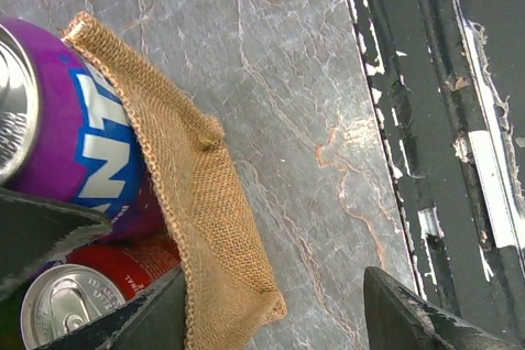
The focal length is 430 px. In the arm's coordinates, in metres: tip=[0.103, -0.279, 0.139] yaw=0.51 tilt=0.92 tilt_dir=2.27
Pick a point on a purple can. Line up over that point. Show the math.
Purple can: at (24, 119)
Spot straight below the gripper: (326, 254)
Offset right in the image: about -0.049 m
Offset up in the image: about 0.043 m
Image right, in the arm's axes = (cos(yaw), sin(yaw)) = (cos(0.51), sin(0.51)) = (0.873, 0.488)
Image up, in the arm's axes = (-sin(yaw), cos(yaw)) = (-0.488, 0.873)
Move = offset right * image right + offset up * image up = -0.049 * (0.873, 0.488) + 0.043 * (-0.488, 0.873) = (-0.064, 0.014) m
Target = tip + move = (0.103, -0.279) + (-0.064, 0.014) = (0.039, -0.265) m
Distance to move = sqrt((-0.064)^2 + 0.014^2) = 0.066 m
Lined up to begin with (within 0.02 m)? 0.066 >= 0.02, so no
